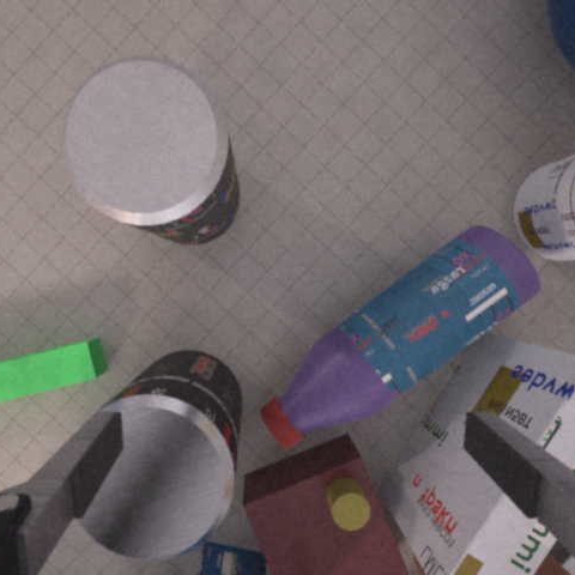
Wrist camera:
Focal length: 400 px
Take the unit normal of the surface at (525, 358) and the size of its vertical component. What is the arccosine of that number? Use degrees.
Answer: 90
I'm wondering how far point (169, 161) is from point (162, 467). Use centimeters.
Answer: 13
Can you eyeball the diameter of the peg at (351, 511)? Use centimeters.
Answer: 2
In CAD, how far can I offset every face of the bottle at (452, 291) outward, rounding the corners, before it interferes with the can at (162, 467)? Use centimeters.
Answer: 1
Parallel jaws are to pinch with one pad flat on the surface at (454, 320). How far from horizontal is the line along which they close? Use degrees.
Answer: 85
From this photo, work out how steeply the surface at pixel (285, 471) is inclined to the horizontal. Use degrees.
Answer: 90
